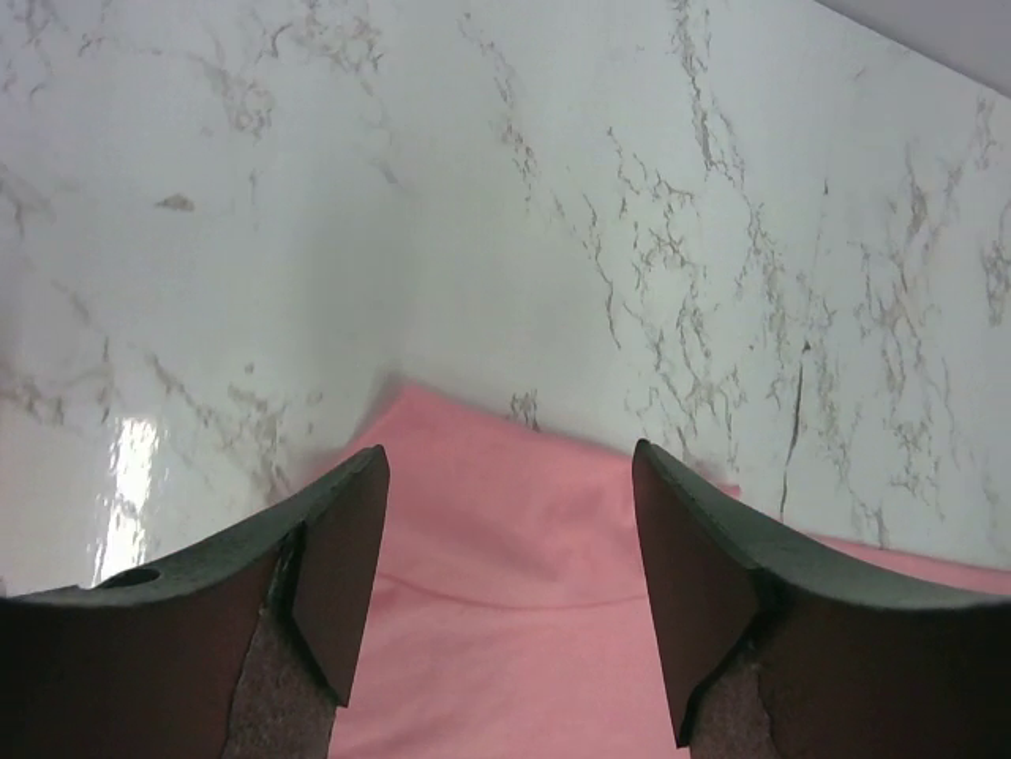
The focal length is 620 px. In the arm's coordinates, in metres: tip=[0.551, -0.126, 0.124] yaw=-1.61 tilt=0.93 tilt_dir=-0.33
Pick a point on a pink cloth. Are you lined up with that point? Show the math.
Pink cloth: pixel (511, 644)
Spot straight below the gripper: (414, 427)
Gap right in the picture ~ 0.044 m
Gap up in the picture ~ -0.096 m
Picture right, in the arm's axes = (cos(yaw), sin(yaw)) = (cos(-1.61), sin(-1.61)) = (-0.039, -0.999)
Picture up, in the arm's axes = (-sin(yaw), cos(yaw)) = (0.999, -0.039)
Move = gap right * picture right + gap up * picture up = 0.044 * (-0.039, -0.999) + (-0.096) * (0.999, -0.039) = (-0.098, -0.040) m
New position = tip + move = (0.551, -0.126) + (-0.098, -0.040) = (0.453, -0.166) m
Length of the move = sqrt((-0.098)**2 + (-0.040)**2) = 0.106 m
Lined up (within 0.02 m)? 0.106 >= 0.02, so no
